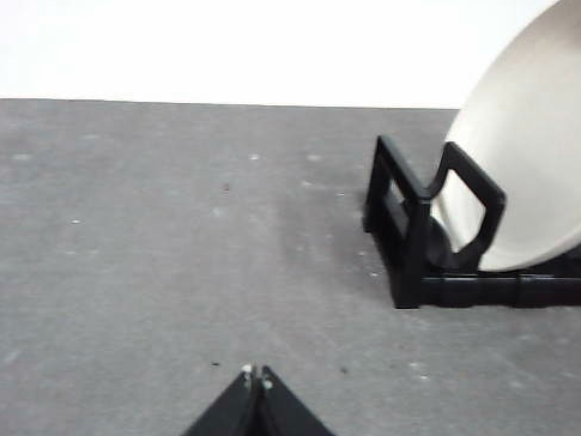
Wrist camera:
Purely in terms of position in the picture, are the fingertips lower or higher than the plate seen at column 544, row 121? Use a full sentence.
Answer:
In the picture, the fingertips appear lower than the plate seen at column 544, row 121.
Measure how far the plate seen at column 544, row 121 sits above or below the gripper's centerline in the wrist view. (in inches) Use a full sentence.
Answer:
The up/down offset of the plate seen at column 544, row 121 from the tool axis, in the gripper's own frame, is 1.5in up.
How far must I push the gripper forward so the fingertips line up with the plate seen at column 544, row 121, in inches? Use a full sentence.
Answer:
Moving straight along its axis, the tool tip reaches the level of the plate seen at column 544, row 121 after 11.3in.
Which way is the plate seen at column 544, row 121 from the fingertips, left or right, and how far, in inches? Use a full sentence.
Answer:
The off-center distance of the plate seen at column 544, row 121 from the gripper centerline is 8.0in to the right.
